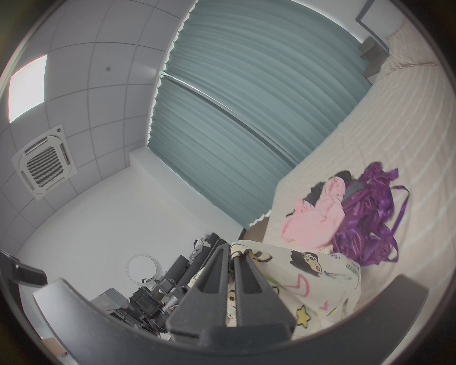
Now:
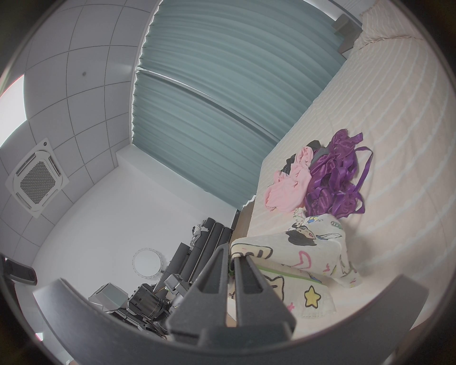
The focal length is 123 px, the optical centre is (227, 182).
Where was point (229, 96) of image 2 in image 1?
[250, 112]
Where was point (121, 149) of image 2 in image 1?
[134, 150]
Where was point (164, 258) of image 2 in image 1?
[160, 267]
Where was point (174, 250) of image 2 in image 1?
[172, 262]
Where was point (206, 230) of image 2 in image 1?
[209, 246]
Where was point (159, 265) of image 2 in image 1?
[154, 274]
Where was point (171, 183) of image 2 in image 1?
[180, 192]
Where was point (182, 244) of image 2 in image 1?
[181, 256]
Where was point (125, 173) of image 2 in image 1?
[135, 174]
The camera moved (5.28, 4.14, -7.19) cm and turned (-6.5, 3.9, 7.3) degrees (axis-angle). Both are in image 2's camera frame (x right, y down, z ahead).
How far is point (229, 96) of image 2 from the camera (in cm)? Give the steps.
Same point in image 1: (250, 112)
Lens distortion: too large to triangulate
Estimated depth ~ 131.7 cm
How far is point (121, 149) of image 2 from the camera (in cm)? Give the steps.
Same point in image 1: (134, 150)
Lens distortion: too large to triangulate
Estimated depth ~ 209.6 cm
